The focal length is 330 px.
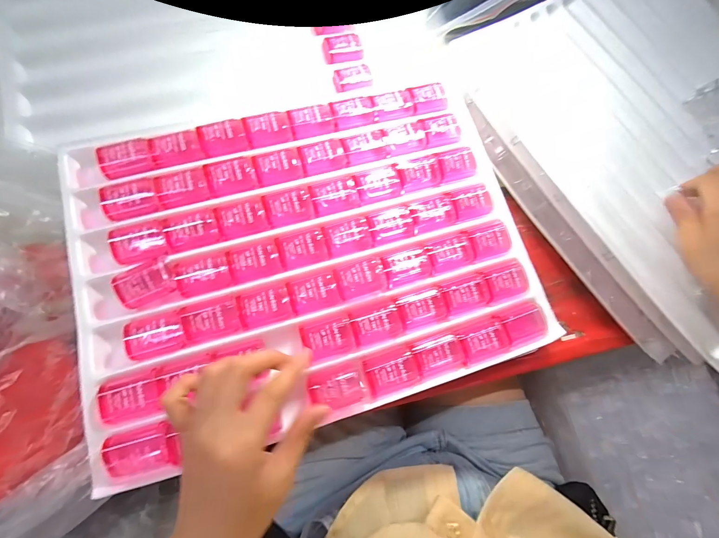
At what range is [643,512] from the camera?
0.53m

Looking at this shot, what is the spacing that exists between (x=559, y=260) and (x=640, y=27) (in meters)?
0.29

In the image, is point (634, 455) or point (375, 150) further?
point (634, 455)

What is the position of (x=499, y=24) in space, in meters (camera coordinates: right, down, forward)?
(0.154, -0.271, 0.367)

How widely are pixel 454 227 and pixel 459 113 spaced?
0.427 feet

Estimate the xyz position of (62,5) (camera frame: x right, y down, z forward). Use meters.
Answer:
(-0.344, -0.306, 0.385)

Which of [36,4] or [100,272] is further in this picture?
[36,4]

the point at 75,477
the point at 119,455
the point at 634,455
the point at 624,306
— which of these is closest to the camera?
the point at 119,455

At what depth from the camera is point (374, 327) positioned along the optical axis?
0.28m

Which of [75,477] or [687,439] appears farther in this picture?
[687,439]

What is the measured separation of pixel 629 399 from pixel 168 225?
0.76 metres

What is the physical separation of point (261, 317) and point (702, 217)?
0.39 m

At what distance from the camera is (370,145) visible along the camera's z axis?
32.3 centimetres

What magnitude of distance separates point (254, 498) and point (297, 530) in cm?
17.4

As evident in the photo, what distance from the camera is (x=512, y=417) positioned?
1.270 feet

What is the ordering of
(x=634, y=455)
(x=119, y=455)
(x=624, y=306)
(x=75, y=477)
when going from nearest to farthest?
1. (x=119, y=455)
2. (x=75, y=477)
3. (x=624, y=306)
4. (x=634, y=455)

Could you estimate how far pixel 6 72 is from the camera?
1.120 ft

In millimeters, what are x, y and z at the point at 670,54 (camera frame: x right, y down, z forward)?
(350, -241, 373)

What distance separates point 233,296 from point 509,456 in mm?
336

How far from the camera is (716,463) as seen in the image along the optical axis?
1.915 feet

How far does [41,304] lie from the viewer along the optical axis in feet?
0.91

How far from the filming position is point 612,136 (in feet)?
1.12

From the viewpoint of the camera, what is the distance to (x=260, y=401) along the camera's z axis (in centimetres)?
20.5
